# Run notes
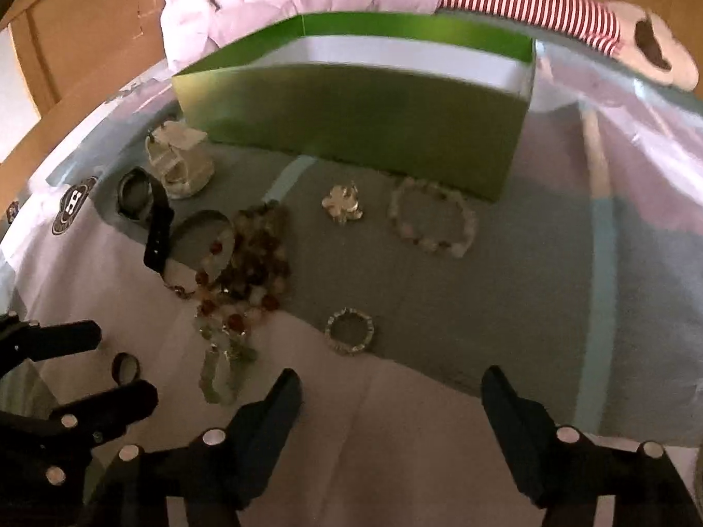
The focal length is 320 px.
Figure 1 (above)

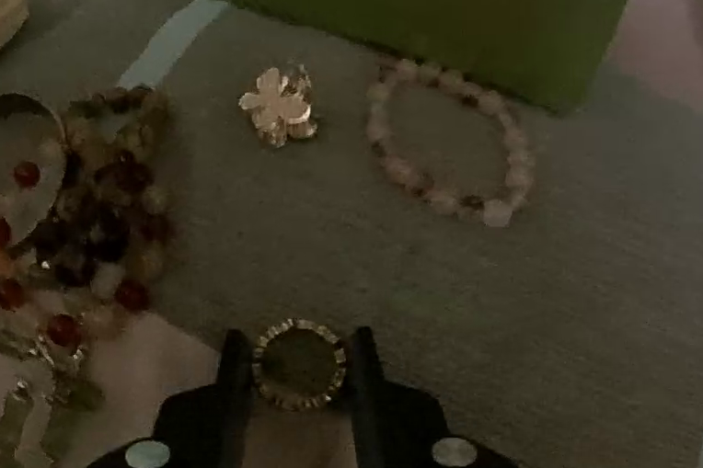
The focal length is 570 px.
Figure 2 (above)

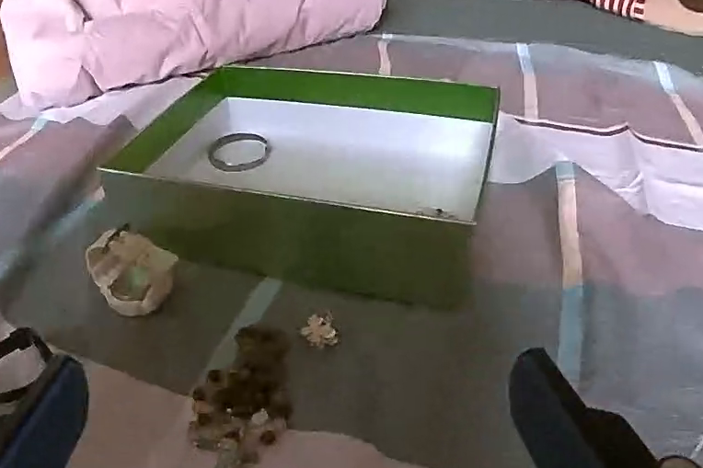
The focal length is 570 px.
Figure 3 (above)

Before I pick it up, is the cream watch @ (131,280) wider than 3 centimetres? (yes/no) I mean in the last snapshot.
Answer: Yes
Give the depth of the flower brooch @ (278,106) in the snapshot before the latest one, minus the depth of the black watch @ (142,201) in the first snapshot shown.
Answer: -3.3 centimetres
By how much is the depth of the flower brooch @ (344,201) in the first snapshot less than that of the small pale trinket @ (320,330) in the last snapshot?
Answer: 17.1 centimetres
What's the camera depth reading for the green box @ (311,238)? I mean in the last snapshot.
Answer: 36.0 centimetres
